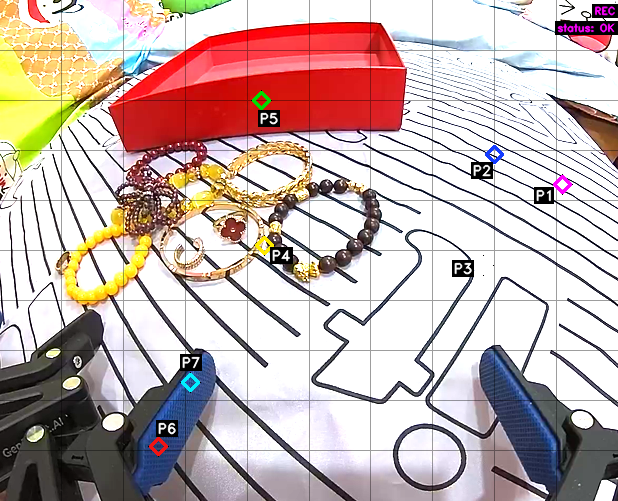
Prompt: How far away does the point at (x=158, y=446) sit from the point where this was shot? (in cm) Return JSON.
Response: {"result_cm": 6.8}

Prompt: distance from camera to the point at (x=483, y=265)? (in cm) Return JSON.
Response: {"result_cm": 14.2}

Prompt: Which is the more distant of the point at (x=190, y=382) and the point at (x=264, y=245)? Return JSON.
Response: {"result": "point at (x=264, y=245)"}

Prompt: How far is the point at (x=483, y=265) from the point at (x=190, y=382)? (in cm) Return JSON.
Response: {"result_cm": 13.6}

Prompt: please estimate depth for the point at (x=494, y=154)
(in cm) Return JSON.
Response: {"result_cm": 20.3}

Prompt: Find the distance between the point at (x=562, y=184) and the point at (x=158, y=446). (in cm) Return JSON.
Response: {"result_cm": 26.2}

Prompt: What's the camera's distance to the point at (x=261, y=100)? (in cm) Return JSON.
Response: {"result_cm": 21.7}

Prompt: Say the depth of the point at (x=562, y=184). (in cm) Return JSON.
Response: {"result_cm": 17.6}

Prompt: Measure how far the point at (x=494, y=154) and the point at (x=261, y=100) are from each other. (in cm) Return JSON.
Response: {"result_cm": 17.2}

